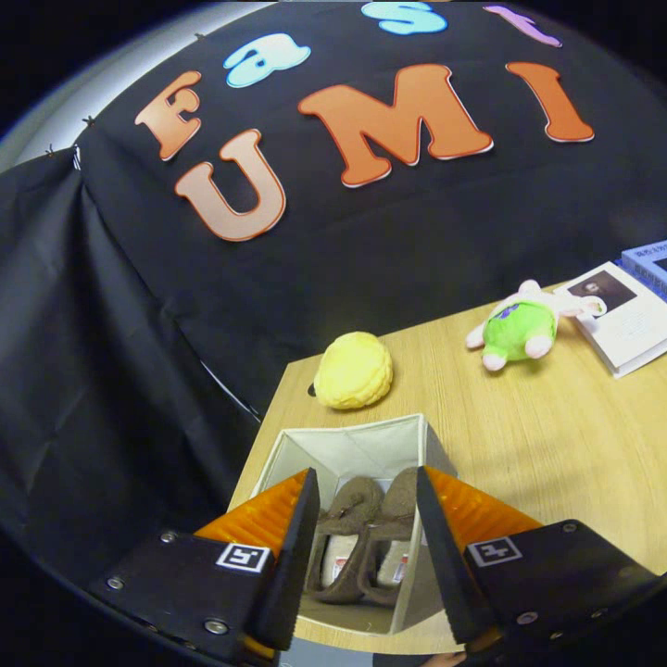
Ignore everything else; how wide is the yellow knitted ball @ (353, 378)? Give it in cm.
13.9 cm.

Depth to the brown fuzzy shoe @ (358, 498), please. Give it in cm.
34.3 cm.

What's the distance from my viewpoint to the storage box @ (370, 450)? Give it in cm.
33.6 cm.

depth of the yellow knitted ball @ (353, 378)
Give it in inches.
21.1 in.

